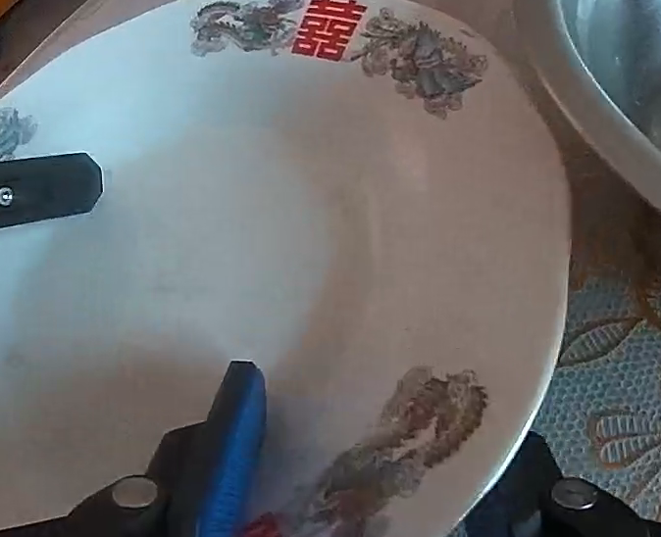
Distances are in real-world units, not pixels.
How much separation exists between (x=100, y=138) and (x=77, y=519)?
5.81 inches

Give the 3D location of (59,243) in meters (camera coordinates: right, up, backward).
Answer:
(-0.086, 0.007, -0.177)

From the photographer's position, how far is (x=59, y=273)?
6.71 inches

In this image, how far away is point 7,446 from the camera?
134 mm

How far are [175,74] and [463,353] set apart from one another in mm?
139

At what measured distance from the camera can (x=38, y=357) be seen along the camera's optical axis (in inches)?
6.08

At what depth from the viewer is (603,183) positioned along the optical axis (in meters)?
0.153

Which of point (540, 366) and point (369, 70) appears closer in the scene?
point (540, 366)

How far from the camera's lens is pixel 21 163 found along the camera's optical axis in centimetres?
16.1

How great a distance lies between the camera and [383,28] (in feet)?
0.537

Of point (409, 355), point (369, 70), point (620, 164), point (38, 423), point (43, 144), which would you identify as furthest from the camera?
point (43, 144)

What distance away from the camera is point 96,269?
16.9cm

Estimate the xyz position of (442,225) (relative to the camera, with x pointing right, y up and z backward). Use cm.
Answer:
(2.5, 0.9, -13.1)

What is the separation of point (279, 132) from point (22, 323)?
0.096 metres

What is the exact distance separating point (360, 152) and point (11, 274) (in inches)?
4.46

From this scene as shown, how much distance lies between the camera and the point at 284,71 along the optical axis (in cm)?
17.8

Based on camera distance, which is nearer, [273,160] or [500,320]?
[500,320]

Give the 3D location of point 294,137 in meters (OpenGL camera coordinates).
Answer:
(-0.011, 0.038, -0.172)

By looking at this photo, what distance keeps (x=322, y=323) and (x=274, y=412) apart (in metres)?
0.024

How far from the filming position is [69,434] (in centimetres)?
13.9

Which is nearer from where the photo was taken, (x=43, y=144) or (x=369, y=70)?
(x=369, y=70)

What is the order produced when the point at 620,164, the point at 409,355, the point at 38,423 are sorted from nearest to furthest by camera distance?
the point at 620,164 → the point at 409,355 → the point at 38,423

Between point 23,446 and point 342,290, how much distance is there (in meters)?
0.091
